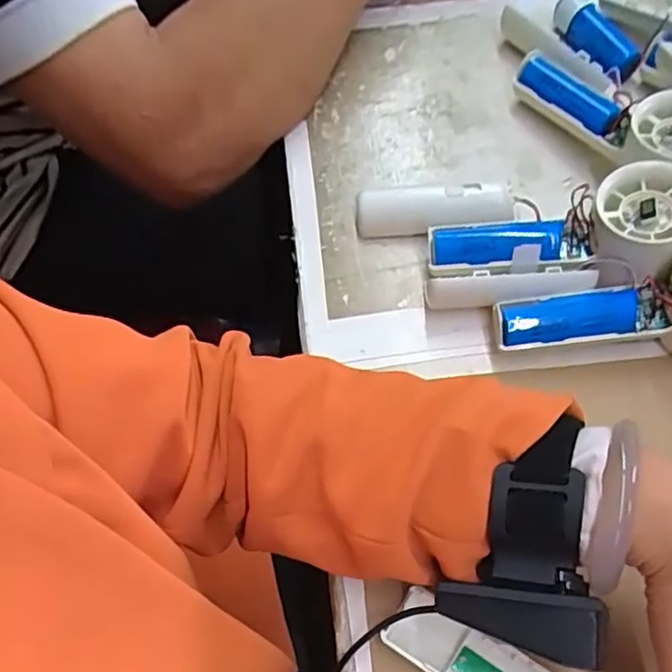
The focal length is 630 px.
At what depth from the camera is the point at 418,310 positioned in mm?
392

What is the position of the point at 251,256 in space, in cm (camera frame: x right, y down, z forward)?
(-7.3, -6.1, 60.3)

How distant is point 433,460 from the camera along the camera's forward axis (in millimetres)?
246

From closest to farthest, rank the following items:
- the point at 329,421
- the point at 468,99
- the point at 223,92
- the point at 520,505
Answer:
the point at 520,505
the point at 329,421
the point at 223,92
the point at 468,99

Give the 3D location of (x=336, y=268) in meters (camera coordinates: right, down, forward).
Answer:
(0.002, -0.035, 0.413)

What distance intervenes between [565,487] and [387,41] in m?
0.391

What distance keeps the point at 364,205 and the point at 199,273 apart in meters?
0.252

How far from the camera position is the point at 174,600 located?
0.749 feet

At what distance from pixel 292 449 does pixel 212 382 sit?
0.051 metres

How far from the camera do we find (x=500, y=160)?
44.5 cm

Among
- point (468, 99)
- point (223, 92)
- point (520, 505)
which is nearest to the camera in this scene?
point (520, 505)

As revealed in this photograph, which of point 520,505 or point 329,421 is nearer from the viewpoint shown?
point 520,505

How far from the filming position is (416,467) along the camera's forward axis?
0.249m

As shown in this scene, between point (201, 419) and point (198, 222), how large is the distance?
317 millimetres

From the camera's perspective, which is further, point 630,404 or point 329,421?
point 630,404

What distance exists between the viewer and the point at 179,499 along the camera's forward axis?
275mm

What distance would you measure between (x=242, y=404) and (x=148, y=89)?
0.660 ft

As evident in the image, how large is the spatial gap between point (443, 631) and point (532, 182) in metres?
0.302

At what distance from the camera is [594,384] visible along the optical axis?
0.357 metres

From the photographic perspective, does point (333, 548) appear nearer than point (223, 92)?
Yes

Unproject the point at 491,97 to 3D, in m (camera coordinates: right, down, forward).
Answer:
(0.113, -0.158, 0.485)

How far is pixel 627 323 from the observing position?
350 millimetres

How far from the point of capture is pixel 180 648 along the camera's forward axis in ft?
0.741
